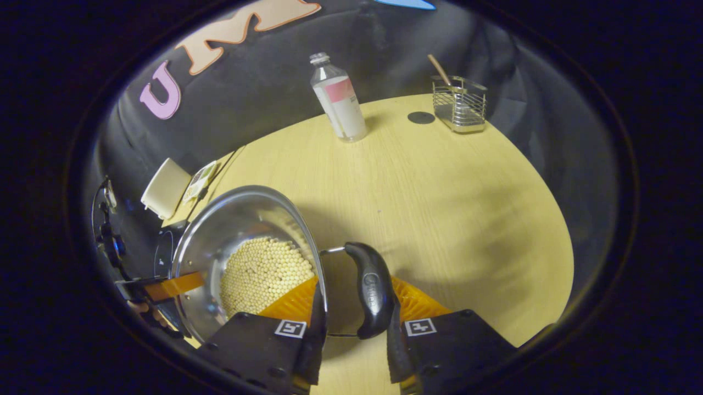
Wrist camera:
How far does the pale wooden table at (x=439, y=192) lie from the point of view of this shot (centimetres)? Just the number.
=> 19.9
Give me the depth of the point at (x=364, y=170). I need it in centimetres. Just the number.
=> 25.6
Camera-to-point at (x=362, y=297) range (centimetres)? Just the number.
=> 8.7
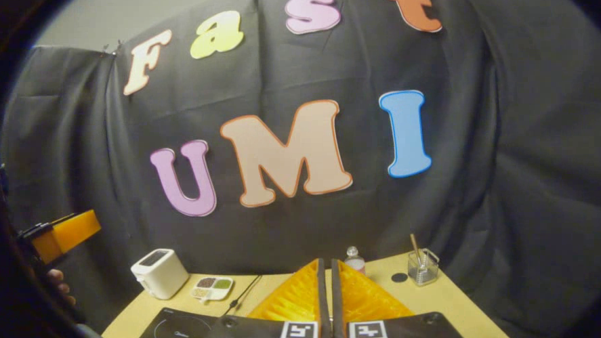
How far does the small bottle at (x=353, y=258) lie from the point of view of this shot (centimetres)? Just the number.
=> 56.3
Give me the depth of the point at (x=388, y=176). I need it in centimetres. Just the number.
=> 66.2
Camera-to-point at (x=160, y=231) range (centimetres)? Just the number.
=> 76.4
